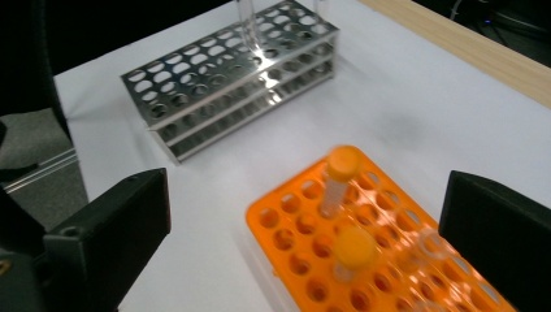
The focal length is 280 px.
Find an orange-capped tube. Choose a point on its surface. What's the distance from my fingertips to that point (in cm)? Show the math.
Where the fingertips would meet: at (297, 172), depth ≈ 11.2 cm
Orange-capped tube: at (355, 250), depth ≈ 13.7 cm
Ahead = object depth − fingertip depth = 13.7 − 11.2 = 2.5 cm
Right of the fingertips ≈ 3.0 cm
Down from the fingertips ≈ 4.0 cm
Total distance = √(ahead² + right² + down²) = √(2.5² + 3.0² + 4.0²) = 5.6 cm
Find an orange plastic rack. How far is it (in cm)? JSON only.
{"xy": [417, 277], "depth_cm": 20.2}
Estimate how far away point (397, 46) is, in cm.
41.6
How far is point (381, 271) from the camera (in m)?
0.207
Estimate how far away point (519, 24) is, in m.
1.408
